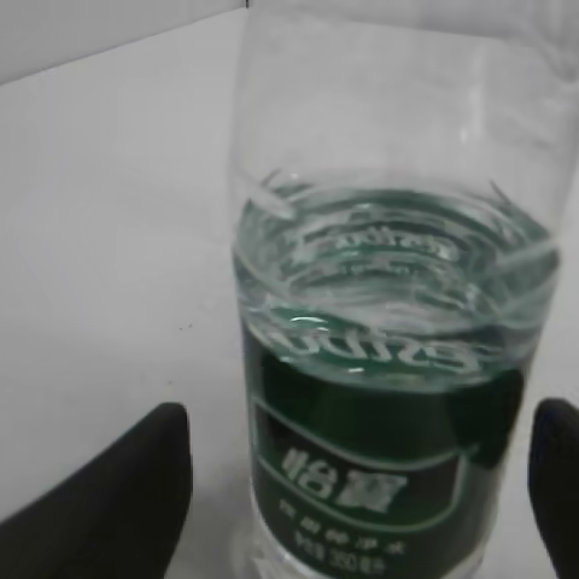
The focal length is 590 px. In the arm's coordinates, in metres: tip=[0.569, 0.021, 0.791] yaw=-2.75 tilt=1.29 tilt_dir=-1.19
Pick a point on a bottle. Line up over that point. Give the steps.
Bottle: at (396, 362)
Going straight down, the gripper lands at: (350, 567)
Offset right in the image ~ 0.004 m
Offset up in the image ~ -0.009 m (as if seen from straight overhead; perspective puts the point's pixel above the landing spot)
Image right, in the arm's axes = (cos(yaw), sin(yaw)) = (cos(-2.75), sin(-2.75)) = (-0.924, -0.382)
Image up, in the arm's axes = (-sin(yaw), cos(yaw)) = (0.382, -0.924)
Move = offset right * image right + offset up * image up = 0.004 * (-0.924, -0.382) + (-0.009) * (0.382, -0.924) = (-0.007, 0.007) m
Target = tip + move = (0.569, 0.021) + (-0.007, 0.007) = (0.562, 0.028) m
Distance to move = sqrt((-0.007)**2 + 0.007**2) = 0.010 m
Lined up to begin with (within 0.02 m)? 0.010 < 0.02, so yes
